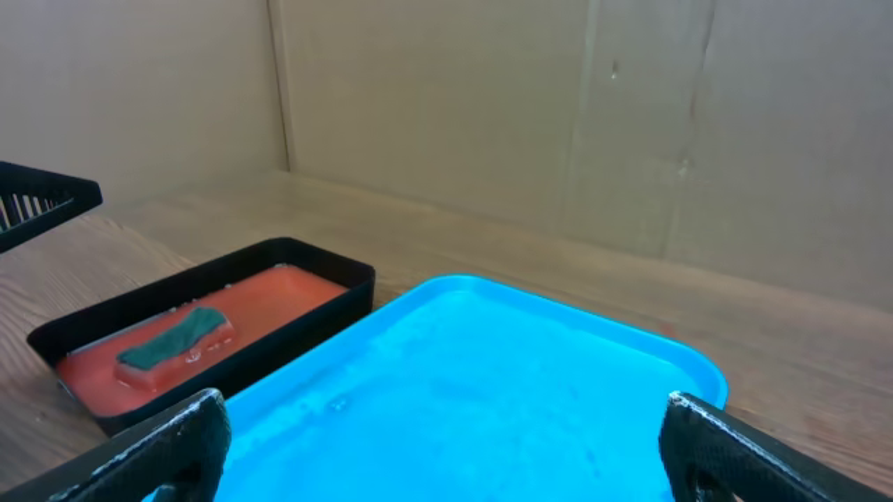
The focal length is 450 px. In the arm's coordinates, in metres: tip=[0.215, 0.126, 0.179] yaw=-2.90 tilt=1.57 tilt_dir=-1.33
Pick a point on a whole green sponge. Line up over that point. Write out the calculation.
Whole green sponge: at (176, 339)
Where the gripper would land: below the picture
Gap right in the picture ~ -0.242 m
Gap up in the picture ~ 0.260 m
Picture right, in the arm's axes = (cos(yaw), sin(yaw)) = (cos(-2.90), sin(-2.90)) = (-0.971, -0.239)
Picture up, in the arm's axes = (-sin(yaw), cos(yaw)) = (0.239, -0.971)
Move = gap right * picture right + gap up * picture up = -0.242 * (-0.971, -0.239) + 0.260 * (0.239, -0.971) = (0.297, -0.195) m
New position = tip + move = (0.215, 0.126) + (0.297, -0.195) = (0.512, -0.069) m
Distance to move = sqrt(0.297**2 + (-0.195)**2) = 0.355 m
Lined up before moving (within 0.02 m)? 0.355 >= 0.02, so no
